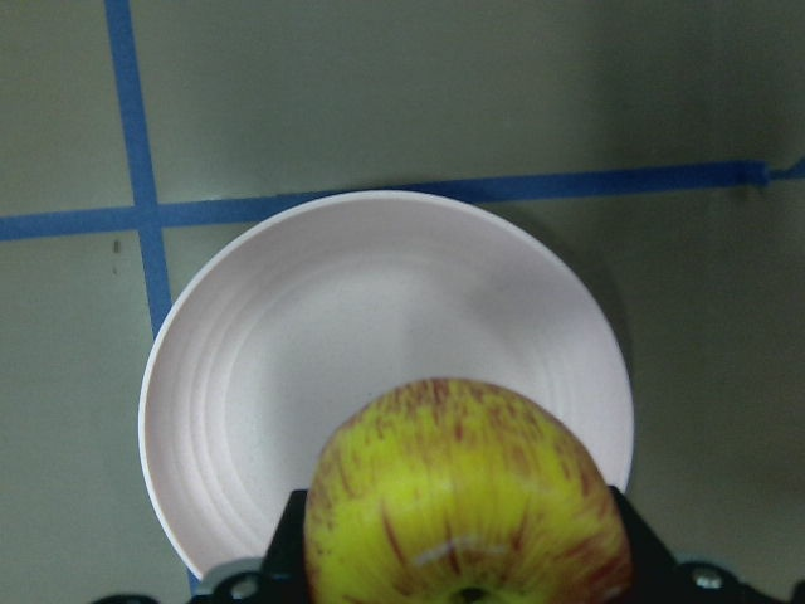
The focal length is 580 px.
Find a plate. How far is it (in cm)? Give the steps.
Position in the image: (354, 296)
Endpoints: (140, 412), (603, 315)
Apparent span = √((603 − 140)² + (412 − 315)²) = 473 px
Actual span ≈ 18.6 cm
Depth = focal length × actual span / apparent span = 580 × 18.6 / 473 = 22.8 cm
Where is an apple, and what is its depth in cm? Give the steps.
Position in the image: (454, 493)
Endpoints: (308, 491), (609, 491)
Apparent span = 609 − 308 = 301 px
Actual span ≈ 6.7 cm
Depth = focal length × actual span / apparent span = 580 × 6.7 / 301 = 12.9 cm
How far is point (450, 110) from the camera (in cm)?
23.8
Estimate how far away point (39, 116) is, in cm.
23.9
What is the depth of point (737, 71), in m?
0.234
